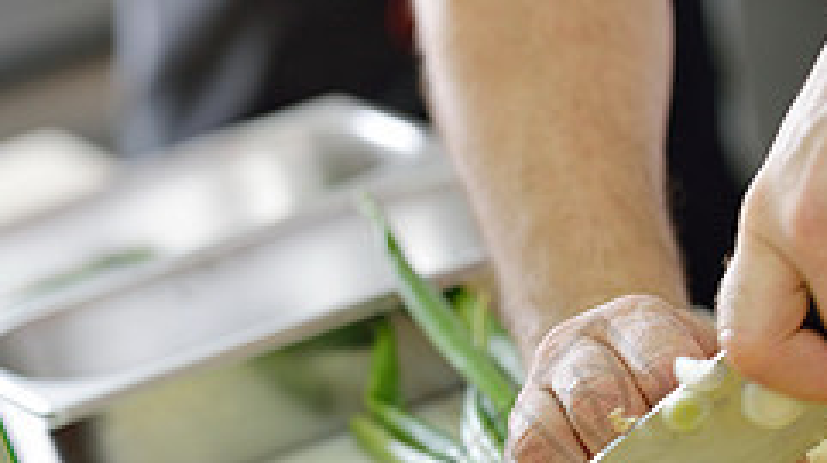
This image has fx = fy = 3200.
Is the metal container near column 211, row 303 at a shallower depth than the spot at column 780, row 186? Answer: no
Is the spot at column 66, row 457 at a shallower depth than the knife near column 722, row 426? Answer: no
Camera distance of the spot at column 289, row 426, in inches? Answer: about 50.3 inches
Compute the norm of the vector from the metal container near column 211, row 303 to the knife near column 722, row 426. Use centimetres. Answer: about 41.1 centimetres
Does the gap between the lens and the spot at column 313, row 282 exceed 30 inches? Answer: yes
